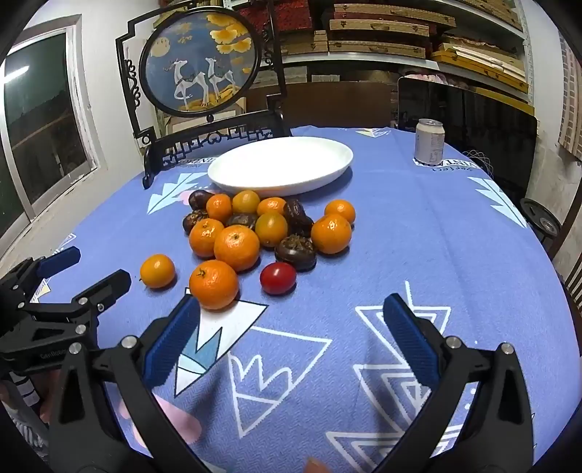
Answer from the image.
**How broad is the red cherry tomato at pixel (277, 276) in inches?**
About 1.2 inches

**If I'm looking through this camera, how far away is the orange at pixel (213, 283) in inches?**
About 6.7 inches

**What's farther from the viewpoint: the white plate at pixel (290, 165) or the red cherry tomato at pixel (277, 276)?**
The white plate

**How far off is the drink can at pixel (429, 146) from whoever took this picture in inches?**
About 14.3 inches

